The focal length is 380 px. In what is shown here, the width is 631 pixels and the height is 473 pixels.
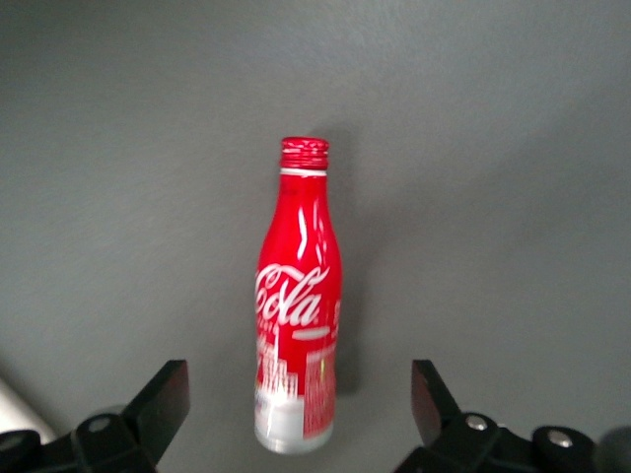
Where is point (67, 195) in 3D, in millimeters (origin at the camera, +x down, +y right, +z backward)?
(-27, -166, -247)

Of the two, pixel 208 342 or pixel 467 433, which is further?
pixel 208 342

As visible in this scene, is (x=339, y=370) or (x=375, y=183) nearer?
(x=375, y=183)

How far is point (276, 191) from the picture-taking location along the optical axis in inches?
9.76

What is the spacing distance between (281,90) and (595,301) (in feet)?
0.843

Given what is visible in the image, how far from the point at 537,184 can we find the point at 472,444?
0.210 meters

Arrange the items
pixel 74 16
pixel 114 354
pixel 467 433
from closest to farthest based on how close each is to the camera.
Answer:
pixel 467 433 → pixel 74 16 → pixel 114 354

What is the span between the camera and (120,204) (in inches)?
9.79

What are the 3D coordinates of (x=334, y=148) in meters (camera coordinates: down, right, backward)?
(-0.057, 0.009, -0.243)

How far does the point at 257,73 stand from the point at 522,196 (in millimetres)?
188

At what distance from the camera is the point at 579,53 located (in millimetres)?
233

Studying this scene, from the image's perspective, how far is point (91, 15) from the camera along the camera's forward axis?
228 millimetres

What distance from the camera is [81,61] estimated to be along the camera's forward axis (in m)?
0.233

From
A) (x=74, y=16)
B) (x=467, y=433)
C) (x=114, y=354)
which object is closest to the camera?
(x=467, y=433)

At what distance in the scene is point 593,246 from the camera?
0.255 meters

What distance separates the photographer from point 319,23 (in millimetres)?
229

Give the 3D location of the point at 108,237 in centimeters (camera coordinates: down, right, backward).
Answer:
(0.1, -14.1, -25.3)

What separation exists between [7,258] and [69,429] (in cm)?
13.3

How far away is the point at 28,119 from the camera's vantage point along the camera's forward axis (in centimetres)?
23.9

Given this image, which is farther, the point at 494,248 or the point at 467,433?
the point at 494,248

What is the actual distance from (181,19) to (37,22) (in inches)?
3.42

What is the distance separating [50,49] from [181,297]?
0.174m

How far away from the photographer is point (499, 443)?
0.294 ft
